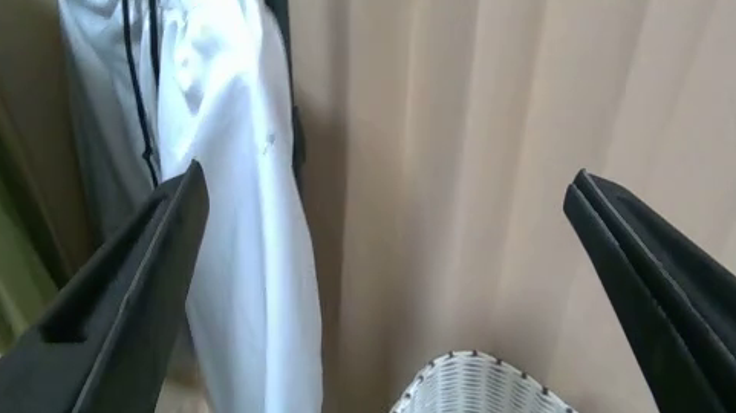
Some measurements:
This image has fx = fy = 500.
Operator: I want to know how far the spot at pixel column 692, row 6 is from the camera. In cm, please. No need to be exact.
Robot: 56 cm
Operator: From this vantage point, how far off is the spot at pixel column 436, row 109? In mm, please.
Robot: 632 mm
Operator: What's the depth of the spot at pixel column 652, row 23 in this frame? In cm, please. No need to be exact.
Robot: 58 cm
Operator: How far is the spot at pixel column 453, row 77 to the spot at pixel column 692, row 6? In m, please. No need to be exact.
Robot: 0.27 m
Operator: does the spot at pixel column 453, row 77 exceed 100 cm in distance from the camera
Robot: No
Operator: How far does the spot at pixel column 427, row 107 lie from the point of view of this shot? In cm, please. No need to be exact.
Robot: 63 cm
